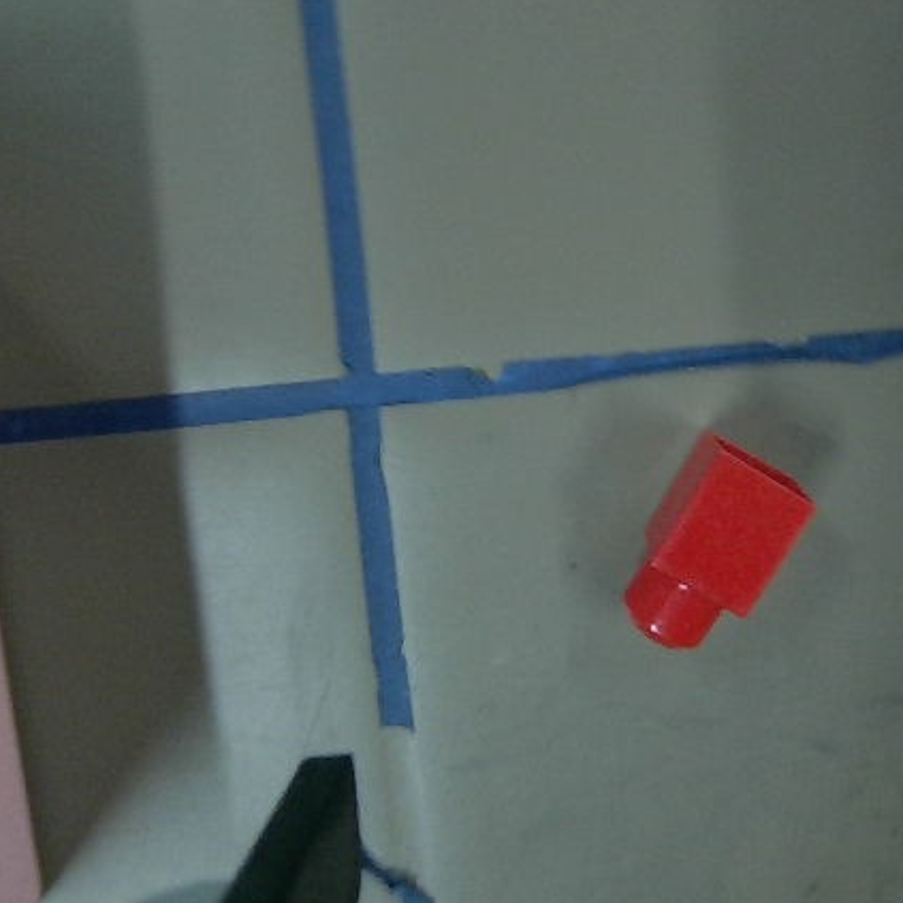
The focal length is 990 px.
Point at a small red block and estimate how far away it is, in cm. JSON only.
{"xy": [731, 519], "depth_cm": 26.5}
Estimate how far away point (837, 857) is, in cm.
31.4
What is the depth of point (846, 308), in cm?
28.9
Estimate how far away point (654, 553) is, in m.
0.28
